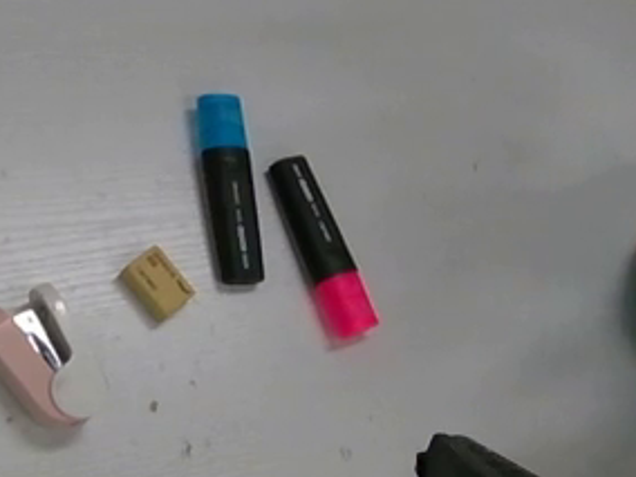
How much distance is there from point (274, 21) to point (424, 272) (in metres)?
0.173

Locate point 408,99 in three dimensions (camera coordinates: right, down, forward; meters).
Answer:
(0.054, -0.085, 0.574)

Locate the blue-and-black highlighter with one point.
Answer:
(225, 189)

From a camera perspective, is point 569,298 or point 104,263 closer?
point 104,263

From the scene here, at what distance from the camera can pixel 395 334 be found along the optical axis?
0.502 meters

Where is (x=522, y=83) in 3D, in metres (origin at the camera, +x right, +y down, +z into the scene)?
(0.135, -0.102, 0.632)

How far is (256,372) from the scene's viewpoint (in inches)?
17.66

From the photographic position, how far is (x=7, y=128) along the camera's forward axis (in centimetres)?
42.9

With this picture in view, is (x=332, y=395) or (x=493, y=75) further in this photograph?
(x=493, y=75)

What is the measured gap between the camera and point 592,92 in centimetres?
66.6

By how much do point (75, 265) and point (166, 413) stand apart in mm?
85

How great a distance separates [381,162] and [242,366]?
6.49 inches

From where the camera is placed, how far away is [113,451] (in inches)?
15.55

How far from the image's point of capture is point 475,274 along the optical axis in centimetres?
54.9

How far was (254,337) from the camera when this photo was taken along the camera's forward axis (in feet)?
1.496

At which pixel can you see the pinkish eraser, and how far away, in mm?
(36,366), 368 mm

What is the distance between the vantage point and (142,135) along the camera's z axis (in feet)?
1.532

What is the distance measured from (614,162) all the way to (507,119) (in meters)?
0.094

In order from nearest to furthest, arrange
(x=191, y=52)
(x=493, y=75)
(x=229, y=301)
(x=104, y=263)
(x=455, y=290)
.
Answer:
(x=104, y=263), (x=229, y=301), (x=191, y=52), (x=455, y=290), (x=493, y=75)

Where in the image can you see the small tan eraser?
[155,285]

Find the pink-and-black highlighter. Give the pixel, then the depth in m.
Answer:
(321,247), 0.482 m
